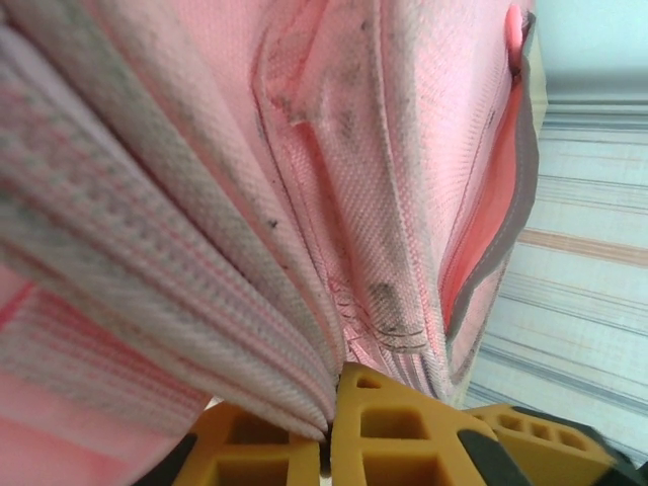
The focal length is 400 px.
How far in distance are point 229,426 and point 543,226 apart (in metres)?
0.783

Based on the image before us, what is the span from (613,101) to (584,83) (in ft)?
0.206

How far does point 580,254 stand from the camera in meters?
0.678

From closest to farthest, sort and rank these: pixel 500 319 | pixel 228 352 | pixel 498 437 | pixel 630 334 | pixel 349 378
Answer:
pixel 228 352 < pixel 349 378 < pixel 498 437 < pixel 630 334 < pixel 500 319

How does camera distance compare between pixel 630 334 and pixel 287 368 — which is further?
pixel 630 334

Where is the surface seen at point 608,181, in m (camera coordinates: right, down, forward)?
(0.502, -0.102, 0.681)

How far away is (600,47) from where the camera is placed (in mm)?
643

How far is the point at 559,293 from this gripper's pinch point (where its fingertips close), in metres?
0.723

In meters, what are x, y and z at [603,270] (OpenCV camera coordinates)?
(0.477, 0.051, 0.656)

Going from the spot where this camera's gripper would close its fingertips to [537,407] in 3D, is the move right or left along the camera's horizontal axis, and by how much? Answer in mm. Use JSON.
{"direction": "right", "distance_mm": 367}

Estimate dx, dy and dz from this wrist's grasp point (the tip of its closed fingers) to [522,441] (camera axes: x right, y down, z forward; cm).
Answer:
(8.1, 4.7, 6.3)

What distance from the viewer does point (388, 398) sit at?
0.243 ft

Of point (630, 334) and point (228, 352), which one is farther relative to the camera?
point (630, 334)

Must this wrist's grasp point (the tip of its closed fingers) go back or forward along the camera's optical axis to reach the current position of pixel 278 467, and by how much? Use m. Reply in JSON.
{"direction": "back", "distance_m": 0.034}

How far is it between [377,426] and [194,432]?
0.033m

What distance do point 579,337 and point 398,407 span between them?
0.729 m

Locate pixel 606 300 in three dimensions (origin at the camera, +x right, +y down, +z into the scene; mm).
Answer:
(473, 98, 644)

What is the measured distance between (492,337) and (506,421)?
0.607 m

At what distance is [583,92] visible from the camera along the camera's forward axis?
2.382 feet

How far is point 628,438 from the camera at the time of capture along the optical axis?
59.2 cm

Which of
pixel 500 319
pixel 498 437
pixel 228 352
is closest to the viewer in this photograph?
pixel 228 352

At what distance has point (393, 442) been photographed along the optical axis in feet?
0.200

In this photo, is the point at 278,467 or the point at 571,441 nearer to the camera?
the point at 278,467

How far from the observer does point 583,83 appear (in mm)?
729

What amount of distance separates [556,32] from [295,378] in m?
0.790

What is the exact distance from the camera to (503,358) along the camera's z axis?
70.5 centimetres

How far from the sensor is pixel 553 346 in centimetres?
66.9
